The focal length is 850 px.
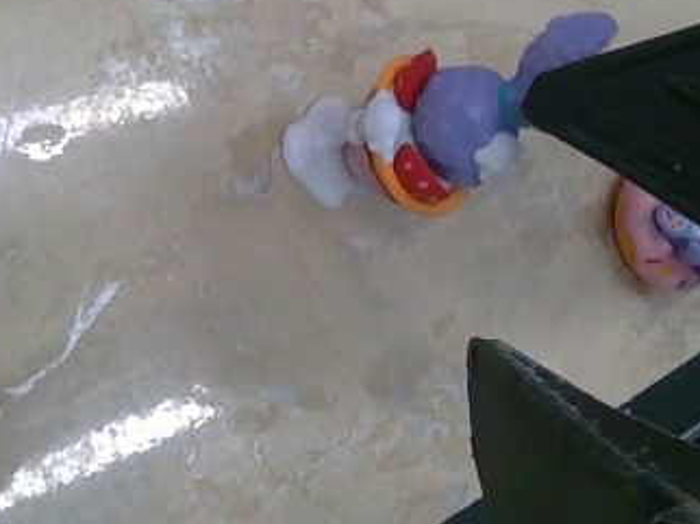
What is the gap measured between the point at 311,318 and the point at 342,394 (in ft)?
0.096

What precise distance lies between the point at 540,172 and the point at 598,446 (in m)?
0.283

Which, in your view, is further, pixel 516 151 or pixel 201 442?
pixel 201 442

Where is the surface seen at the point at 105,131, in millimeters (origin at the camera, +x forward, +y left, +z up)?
(256, 76, 40)

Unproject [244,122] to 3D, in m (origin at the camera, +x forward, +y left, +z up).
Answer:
(0.286, 0.036, 0.047)

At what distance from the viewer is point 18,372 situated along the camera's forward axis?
236mm

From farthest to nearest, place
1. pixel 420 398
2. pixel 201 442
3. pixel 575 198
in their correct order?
pixel 575 198
pixel 420 398
pixel 201 442

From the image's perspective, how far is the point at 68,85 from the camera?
250 millimetres

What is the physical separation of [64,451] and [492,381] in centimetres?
15.5

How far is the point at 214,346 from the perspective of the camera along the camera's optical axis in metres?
0.273

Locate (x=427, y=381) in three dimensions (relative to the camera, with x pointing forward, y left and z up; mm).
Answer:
(325, -28, -45)

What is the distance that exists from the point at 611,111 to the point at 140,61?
5.69 inches

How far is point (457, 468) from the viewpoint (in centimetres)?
33.0

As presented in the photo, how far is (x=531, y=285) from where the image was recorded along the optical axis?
14.20 inches

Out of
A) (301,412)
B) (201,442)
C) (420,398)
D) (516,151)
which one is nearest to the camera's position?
(516,151)

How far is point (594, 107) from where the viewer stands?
21.0cm

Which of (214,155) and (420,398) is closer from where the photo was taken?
(214,155)

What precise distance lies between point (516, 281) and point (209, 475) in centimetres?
15.4

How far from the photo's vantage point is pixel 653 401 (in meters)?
0.403

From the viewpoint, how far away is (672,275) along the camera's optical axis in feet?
1.268

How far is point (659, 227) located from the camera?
0.380 m

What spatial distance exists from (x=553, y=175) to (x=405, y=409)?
0.127m

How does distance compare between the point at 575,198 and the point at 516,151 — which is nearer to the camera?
the point at 516,151
